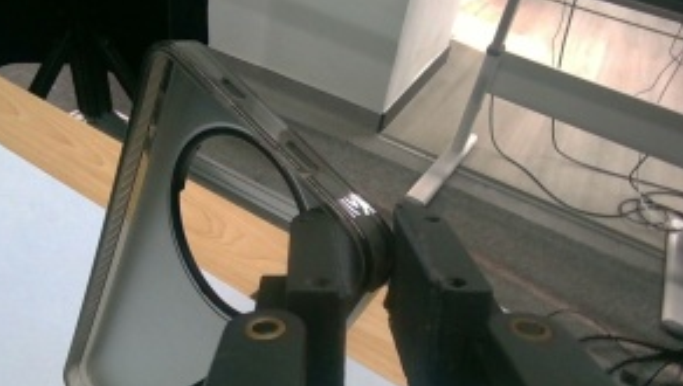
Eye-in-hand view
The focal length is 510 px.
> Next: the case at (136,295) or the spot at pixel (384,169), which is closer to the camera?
the case at (136,295)
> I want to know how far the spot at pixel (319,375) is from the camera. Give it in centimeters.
7.7 cm
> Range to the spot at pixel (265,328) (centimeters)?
7.1 cm
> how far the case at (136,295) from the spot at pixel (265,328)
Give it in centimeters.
11.2 cm
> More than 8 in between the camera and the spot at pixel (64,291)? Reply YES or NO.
YES
